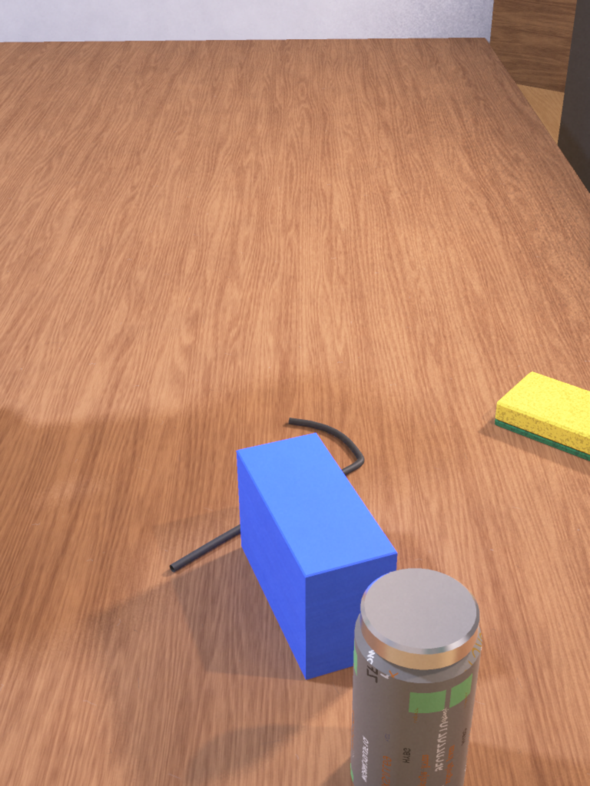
How distant is the block @ (309, 546) from the jar @ (414, 680)? No need to be exact. Tell me briefly.
=> I get 15cm.
What's the z-distance of the surface at (299, 642) from the camera? No need to be exact. Tell me briefly.
=> Maybe 65cm.
The jar @ (414, 680): less than 100cm from camera?
=> yes
